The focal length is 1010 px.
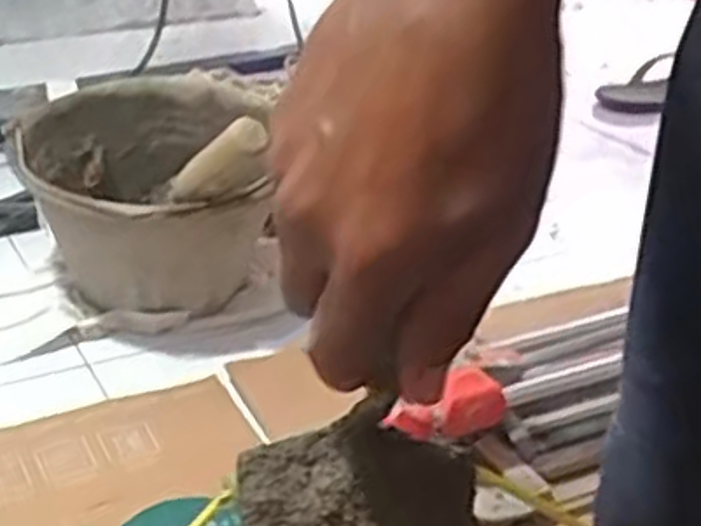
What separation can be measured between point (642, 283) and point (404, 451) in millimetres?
128

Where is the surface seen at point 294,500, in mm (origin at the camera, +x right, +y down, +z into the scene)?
(-21, 90, 383)

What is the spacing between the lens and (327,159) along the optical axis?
12.32 inches

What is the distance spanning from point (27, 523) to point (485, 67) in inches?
20.08

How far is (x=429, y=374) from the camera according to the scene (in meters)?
0.348

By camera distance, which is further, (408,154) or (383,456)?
(383,456)

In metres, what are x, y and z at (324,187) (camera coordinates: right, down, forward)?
(-0.008, -0.023, 0.313)

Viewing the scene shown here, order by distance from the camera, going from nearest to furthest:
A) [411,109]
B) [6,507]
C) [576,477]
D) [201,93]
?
[411,109]
[6,507]
[576,477]
[201,93]

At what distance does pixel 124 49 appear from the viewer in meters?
1.950

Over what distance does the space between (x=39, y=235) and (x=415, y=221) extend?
2.841 feet

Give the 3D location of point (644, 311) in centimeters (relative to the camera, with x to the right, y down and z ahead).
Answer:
(12.1, 2.1, 44.5)

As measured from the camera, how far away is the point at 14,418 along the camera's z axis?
0.824 meters

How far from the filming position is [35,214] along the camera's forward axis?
1090mm

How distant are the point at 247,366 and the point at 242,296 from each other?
0.381ft

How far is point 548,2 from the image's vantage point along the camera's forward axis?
0.307m

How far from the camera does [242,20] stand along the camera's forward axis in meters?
2.080

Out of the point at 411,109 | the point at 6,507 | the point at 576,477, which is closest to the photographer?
the point at 411,109

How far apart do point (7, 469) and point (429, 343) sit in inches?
19.34

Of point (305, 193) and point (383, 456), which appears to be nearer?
point (305, 193)

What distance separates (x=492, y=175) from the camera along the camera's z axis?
0.305 m

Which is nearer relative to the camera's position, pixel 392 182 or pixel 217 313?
pixel 392 182

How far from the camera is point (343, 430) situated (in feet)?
1.295

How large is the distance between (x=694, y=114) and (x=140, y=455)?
497mm
